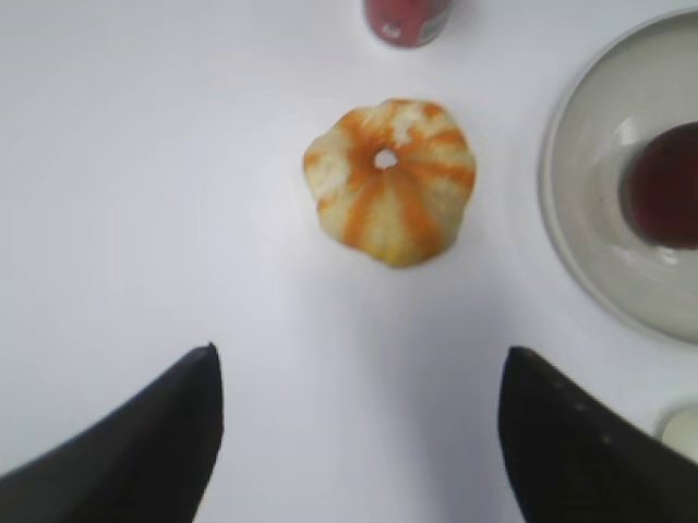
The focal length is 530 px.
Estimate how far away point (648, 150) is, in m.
0.31
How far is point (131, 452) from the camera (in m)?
0.08
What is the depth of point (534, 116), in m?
0.34
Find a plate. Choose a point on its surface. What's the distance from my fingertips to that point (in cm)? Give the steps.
Where the fingertips would meet: pixel (359, 384), depth ≈ 12.0 cm
Plate: pixel (578, 240), depth ≈ 32.6 cm
Forward = object depth − fingertip depth = 32.6 − 12.0 = 20.6 cm
Right of the fingertips ≈ 13.6 cm
Down from the fingertips ≈ -3.4 cm
Distance = √(forward² + right² + down²) = √(20.6² + 13.6² + (-3.4)²) = 24.9 cm
